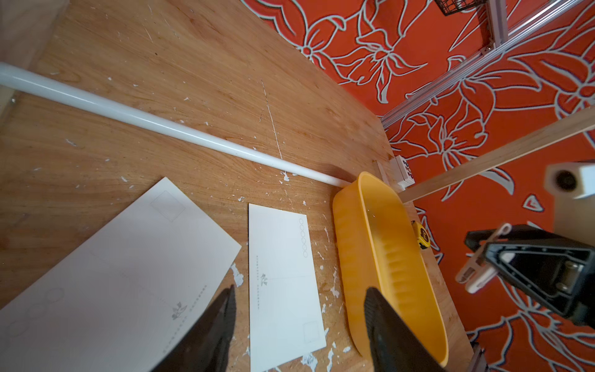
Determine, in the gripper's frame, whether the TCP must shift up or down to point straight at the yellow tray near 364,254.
down
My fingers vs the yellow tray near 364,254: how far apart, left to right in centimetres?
right: 8.1 cm
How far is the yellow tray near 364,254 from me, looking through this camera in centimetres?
26.5 cm
